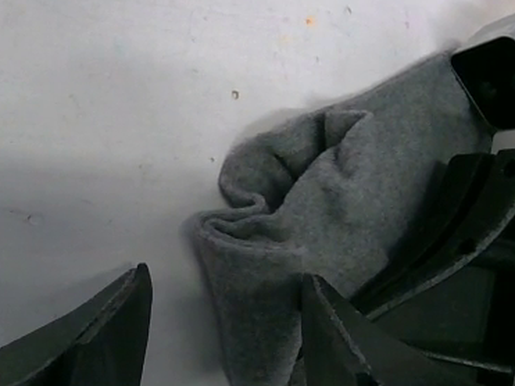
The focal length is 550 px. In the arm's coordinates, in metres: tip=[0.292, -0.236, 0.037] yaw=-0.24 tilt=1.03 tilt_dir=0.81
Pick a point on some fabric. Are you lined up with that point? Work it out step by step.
Fabric: at (324, 193)
Going straight down, the gripper lands at: (174, 272)
Offset right in the image ≈ 0.053 m
Offset up in the image ≈ 0.025 m
Image right, in the arm's axes = (cos(yaw), sin(yaw)) = (cos(-0.24), sin(-0.24)) = (0.971, -0.238)
Image up, in the arm's axes = (-sin(yaw), cos(yaw)) = (0.238, 0.971)
Move = offset right * image right + offset up * image up = 0.053 * (0.971, -0.238) + 0.025 * (0.238, 0.971) = (0.057, 0.012) m
New position = tip + move = (0.292, -0.236) + (0.057, 0.012) = (0.349, -0.224) m
Length of the move = sqrt(0.057^2 + 0.012^2) = 0.058 m
Lined up (within 0.02 m)? 0.058 >= 0.02, so no
